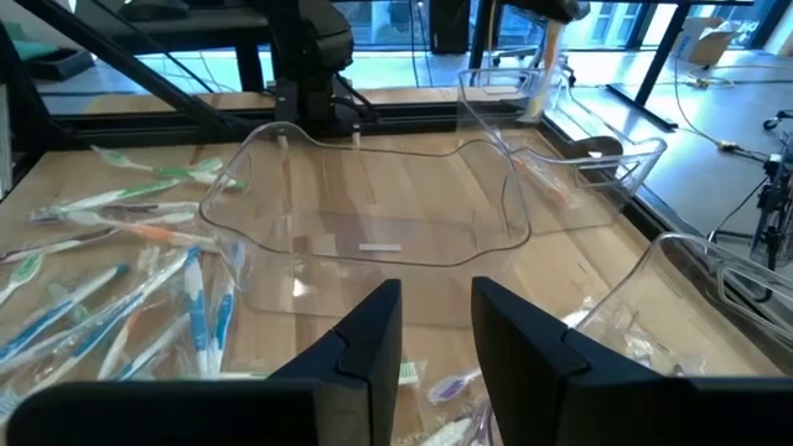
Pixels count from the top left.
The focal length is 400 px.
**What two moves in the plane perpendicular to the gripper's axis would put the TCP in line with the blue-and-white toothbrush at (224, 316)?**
Left 16.2 cm, then down 13.4 cm.

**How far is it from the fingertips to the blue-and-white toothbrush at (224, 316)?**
28.3 cm.

